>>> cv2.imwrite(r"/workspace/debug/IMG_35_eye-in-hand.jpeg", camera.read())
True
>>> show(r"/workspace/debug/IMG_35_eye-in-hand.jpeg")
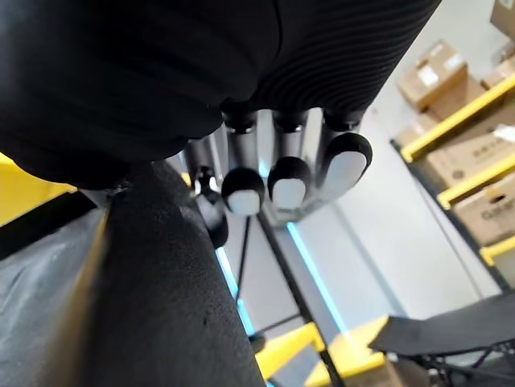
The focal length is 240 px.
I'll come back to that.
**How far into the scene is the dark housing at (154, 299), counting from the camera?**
roughly 57mm

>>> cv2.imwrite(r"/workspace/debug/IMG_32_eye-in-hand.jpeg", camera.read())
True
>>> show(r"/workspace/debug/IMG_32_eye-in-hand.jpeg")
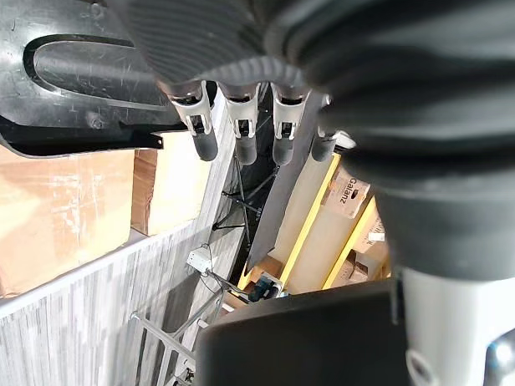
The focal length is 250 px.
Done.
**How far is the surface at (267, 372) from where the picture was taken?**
roughly 96mm

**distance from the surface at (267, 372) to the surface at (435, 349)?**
roughly 62mm

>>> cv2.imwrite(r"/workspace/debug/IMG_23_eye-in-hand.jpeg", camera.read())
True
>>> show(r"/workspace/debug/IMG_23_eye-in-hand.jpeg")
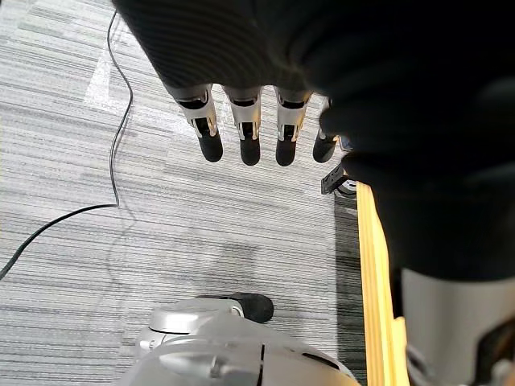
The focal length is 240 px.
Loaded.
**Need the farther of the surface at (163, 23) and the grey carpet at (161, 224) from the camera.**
the grey carpet at (161, 224)

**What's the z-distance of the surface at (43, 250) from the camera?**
roughly 495mm

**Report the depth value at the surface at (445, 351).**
roughly 63mm

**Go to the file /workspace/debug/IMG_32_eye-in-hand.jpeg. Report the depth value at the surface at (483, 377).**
roughly 61mm

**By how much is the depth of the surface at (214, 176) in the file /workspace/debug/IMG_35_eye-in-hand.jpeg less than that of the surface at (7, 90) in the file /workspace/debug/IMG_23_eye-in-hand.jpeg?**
442mm

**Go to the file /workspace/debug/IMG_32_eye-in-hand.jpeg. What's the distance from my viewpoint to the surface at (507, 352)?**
roughly 59mm

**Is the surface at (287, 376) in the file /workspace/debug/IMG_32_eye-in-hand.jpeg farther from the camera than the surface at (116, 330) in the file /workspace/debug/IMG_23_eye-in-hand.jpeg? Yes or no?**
no

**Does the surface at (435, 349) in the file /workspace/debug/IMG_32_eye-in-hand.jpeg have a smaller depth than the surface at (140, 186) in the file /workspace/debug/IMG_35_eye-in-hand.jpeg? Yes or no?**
yes

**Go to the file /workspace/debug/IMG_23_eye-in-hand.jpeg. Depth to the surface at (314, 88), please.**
roughly 61mm

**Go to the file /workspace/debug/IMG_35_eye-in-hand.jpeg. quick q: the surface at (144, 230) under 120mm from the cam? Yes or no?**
yes

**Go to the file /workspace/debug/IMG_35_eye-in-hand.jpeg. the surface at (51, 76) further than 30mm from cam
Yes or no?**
yes

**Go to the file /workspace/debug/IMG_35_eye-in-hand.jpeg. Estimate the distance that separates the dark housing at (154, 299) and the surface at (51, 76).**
roughly 48mm

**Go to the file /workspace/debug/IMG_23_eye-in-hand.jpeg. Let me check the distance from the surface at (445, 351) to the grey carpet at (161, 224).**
roughly 580mm

